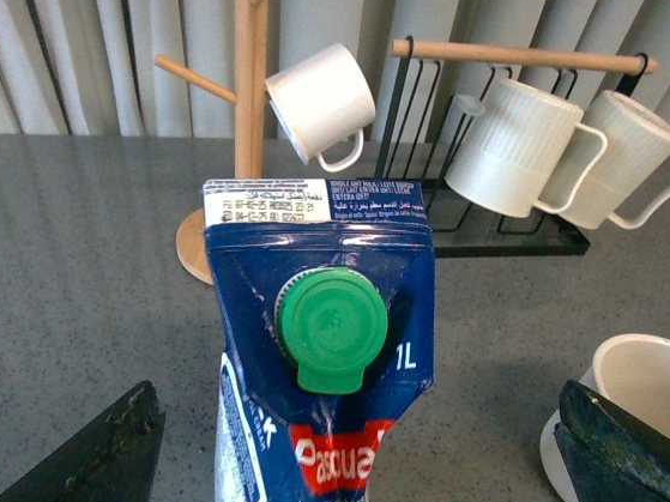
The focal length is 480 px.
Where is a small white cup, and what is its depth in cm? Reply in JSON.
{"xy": [512, 149], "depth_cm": 39.0}
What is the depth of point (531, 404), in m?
0.35
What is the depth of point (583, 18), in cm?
56.7
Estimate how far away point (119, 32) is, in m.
0.51
